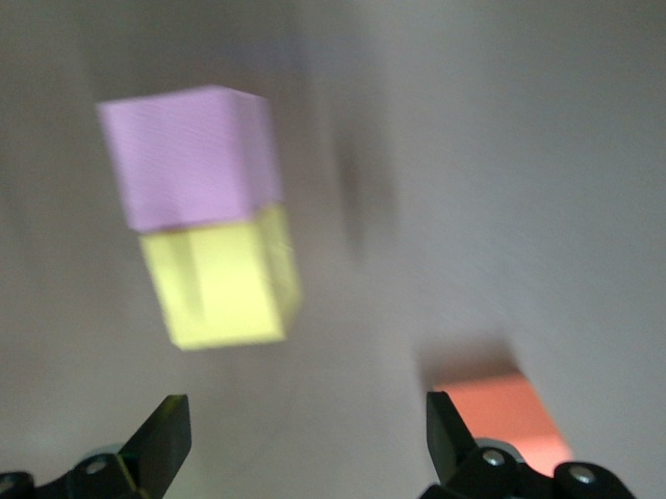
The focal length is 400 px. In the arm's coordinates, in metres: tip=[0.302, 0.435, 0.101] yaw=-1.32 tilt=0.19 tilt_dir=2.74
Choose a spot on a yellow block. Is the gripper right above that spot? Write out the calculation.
Yellow block: pixel (225, 280)
Going straight down, the gripper lands at: (336, 299)
Offset right in the picture ≈ -0.048 m
Offset up in the picture ≈ 0.034 m
Picture right, in the arm's axes = (cos(yaw), sin(yaw)) = (cos(-1.32), sin(-1.32)) = (0.248, -0.969)
Picture up, in the arm's axes = (-sin(yaw), cos(yaw)) = (0.969, 0.248)
Move = offset right × picture right + offset up × picture up = -0.048 × (0.248, -0.969) + 0.034 × (0.969, 0.248) = (0.021, 0.055) m
New position = tip + move = (0.302, 0.435) + (0.021, 0.055) = (0.323, 0.490) m
Length of the move = √(0.021² + 0.055²) = 0.059 m
Lined up (within 0.02 m)? 0.059 ≥ 0.02, so no
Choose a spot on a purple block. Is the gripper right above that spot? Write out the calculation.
Purple block: pixel (195, 158)
Going straight down, the gripper lands at: (336, 299)
Offset right in the picture ≈ -0.057 m
Offset up in the picture ≈ 0.093 m
Picture right, in the arm's axes = (cos(yaw), sin(yaw)) = (cos(-1.32), sin(-1.32)) = (0.248, -0.969)
Picture up, in the arm's axes = (-sin(yaw), cos(yaw)) = (0.969, 0.248)
Move = offset right × picture right + offset up × picture up = -0.057 × (0.248, -0.969) + 0.093 × (0.969, 0.248) = (0.076, 0.078) m
New position = tip + move = (0.302, 0.435) + (0.076, 0.078) = (0.378, 0.513) m
Length of the move = √(0.076² + 0.078²) = 0.109 m
Lined up (within 0.02 m)? 0.109 ≥ 0.02, so no
